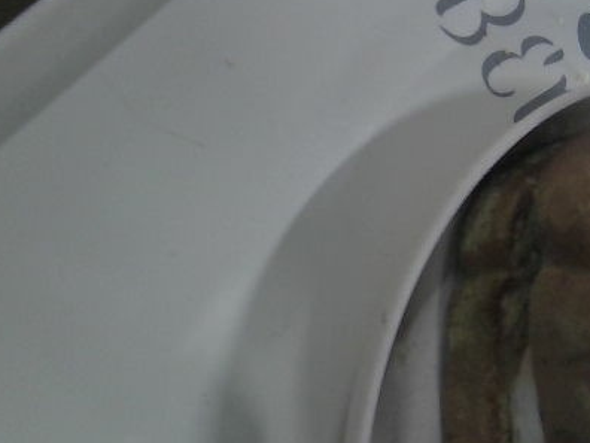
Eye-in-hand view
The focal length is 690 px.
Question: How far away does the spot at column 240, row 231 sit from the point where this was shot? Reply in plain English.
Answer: I'd say 16.3 cm.

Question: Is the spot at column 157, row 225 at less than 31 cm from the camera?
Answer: Yes

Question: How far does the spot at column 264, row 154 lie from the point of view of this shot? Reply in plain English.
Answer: Close to 16.5 cm.

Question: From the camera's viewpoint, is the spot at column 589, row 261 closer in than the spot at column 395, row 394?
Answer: Yes

